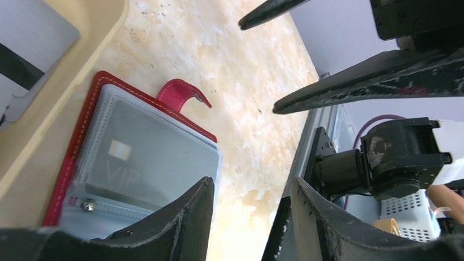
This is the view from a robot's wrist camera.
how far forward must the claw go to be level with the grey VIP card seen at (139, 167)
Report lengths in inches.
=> 0.3 in.
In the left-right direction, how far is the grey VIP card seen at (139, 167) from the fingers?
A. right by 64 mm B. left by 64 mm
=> B. left by 64 mm
